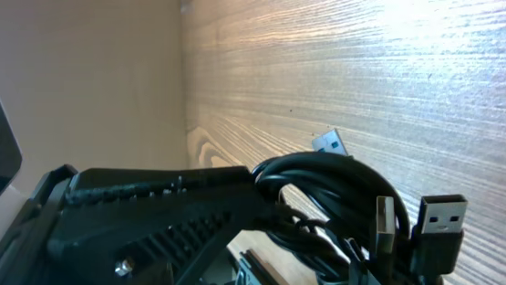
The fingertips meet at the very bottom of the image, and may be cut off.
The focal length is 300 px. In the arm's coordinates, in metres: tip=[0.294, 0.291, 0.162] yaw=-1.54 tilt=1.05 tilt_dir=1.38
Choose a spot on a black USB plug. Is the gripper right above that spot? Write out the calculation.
Black USB plug: pixel (437, 233)
Where the gripper would land: (356, 241)
Offset right in the picture ≈ 0.024 m
Offset up in the picture ≈ 0.011 m
Picture right, in the arm's axes = (cos(yaw), sin(yaw)) = (cos(-1.54), sin(-1.54)) = (0.031, -1.000)
Picture up, in the arm's axes = (-sin(yaw), cos(yaw)) = (1.000, 0.031)
Move = offset right × picture right + offset up × picture up = 0.024 × (0.031, -1.000) + 0.011 × (1.000, 0.031) = (0.012, -0.024) m
Goal = tip + move = (0.294, 0.291) + (0.012, -0.024) = (0.306, 0.267) m
Distance to move = √(0.012² + (-0.024)²) = 0.027 m
Lined up (within 0.02 m)? 0.027 ≥ 0.02, so no
